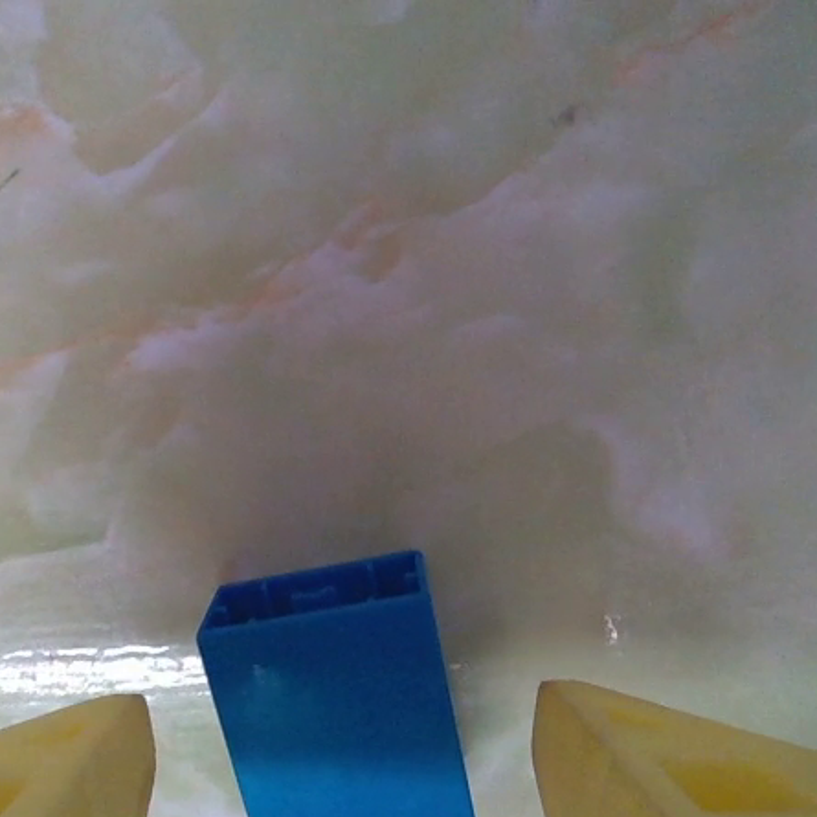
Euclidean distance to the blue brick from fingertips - 0.3 inches
